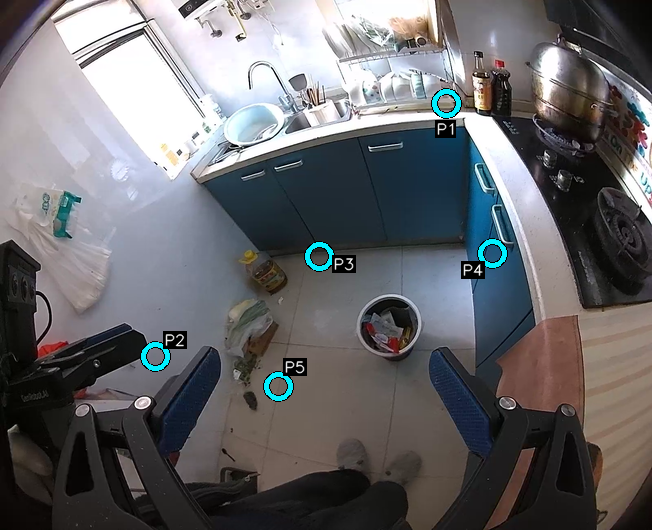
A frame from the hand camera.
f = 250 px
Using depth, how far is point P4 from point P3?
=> About 1.034 metres, straight-line.
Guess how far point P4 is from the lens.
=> Looks like 0.635 metres.
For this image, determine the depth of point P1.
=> 0.661 metres from the camera.
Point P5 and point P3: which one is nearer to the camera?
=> Point P5, by the look of it.
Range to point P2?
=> It's 0.812 metres away.
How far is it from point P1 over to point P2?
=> About 1.483 metres.
